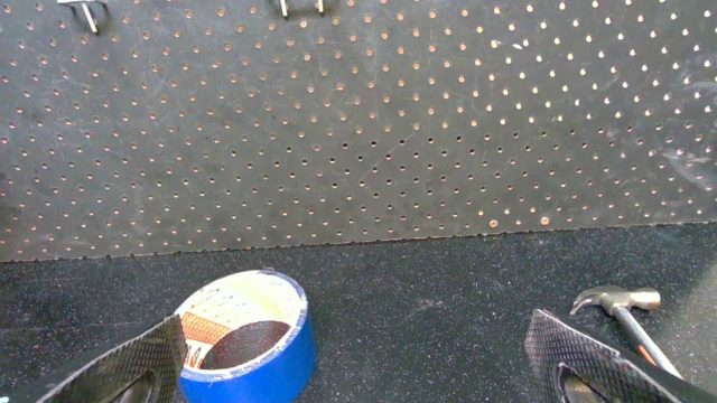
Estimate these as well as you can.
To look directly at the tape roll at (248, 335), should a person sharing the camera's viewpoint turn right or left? Left
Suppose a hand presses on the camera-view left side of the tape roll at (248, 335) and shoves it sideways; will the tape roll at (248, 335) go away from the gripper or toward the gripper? Toward the gripper
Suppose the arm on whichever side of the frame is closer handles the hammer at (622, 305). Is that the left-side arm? No
